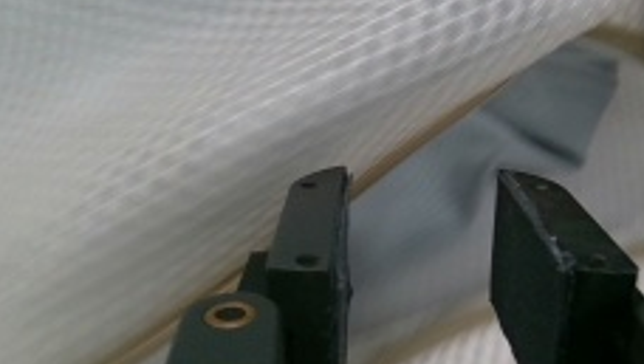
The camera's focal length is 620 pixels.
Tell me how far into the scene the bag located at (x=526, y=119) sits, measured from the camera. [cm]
17.4
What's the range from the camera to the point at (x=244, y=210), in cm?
10.2
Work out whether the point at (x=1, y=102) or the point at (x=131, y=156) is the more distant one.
point at (x=1, y=102)
